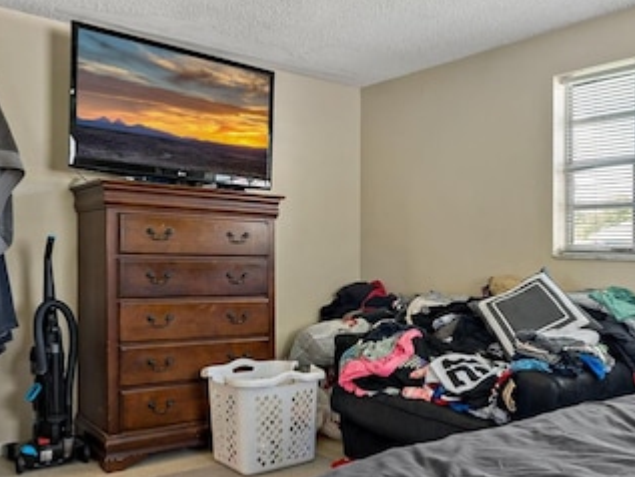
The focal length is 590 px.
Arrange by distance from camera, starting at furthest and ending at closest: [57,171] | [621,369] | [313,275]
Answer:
[313,275] → [57,171] → [621,369]

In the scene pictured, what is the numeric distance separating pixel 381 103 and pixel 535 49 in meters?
1.23

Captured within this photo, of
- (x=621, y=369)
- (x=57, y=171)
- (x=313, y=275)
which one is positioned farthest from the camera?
(x=313, y=275)

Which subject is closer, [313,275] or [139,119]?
[139,119]

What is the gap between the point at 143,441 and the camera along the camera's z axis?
9.57 feet

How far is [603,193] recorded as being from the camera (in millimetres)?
3476

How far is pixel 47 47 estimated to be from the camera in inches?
128

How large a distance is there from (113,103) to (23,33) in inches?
25.1

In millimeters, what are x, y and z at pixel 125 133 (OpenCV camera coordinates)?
(-1069, -576, 3212)

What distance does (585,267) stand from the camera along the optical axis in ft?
11.3

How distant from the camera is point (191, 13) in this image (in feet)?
10.5

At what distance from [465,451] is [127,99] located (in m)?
2.70

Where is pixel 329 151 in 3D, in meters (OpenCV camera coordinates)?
(0.07, -0.66, 4.57)

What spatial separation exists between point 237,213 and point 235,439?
48.3 inches

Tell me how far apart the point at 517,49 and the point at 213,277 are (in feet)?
7.62

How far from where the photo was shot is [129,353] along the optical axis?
2900mm

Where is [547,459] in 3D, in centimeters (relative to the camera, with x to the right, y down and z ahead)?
(44, 43, 118)

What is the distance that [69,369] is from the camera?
3009 millimetres

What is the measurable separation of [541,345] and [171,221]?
1.89m

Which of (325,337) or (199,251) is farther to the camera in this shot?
(325,337)

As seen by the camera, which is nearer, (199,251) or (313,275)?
(199,251)

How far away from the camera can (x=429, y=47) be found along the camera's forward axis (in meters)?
3.84

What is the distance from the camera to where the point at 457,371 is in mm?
2659
